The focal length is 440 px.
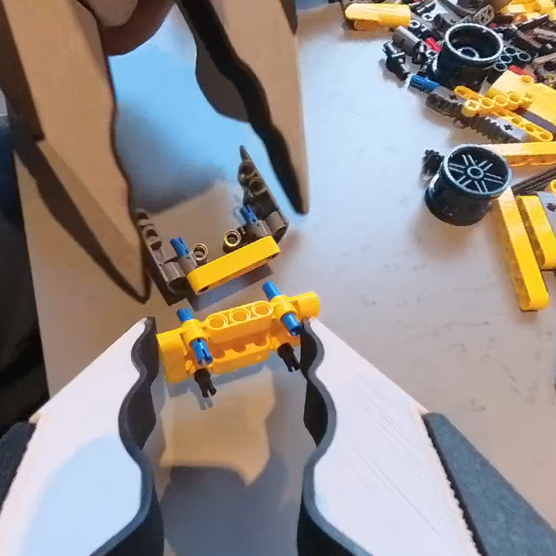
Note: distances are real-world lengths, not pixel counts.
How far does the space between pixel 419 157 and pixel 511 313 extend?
0.094m

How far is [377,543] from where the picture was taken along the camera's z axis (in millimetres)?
63

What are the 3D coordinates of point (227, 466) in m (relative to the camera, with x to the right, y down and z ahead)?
(-0.019, 0.070, 0.150)

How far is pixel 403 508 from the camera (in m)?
0.070

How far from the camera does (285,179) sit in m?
0.198

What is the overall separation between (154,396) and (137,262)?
2.06 inches

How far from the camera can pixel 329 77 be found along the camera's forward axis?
0.278 metres

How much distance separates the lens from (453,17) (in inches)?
12.59

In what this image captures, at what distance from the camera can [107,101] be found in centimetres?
15.1

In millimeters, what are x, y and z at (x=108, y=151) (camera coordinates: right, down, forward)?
(-58, -40, 153)

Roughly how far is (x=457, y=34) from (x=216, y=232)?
0.178 meters

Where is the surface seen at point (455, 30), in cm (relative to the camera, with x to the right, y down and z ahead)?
(9.1, -12.5, 27.6)

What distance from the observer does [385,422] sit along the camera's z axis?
91 mm

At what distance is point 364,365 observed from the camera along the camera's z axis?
0.365 feet

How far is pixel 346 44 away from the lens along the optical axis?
0.296 m
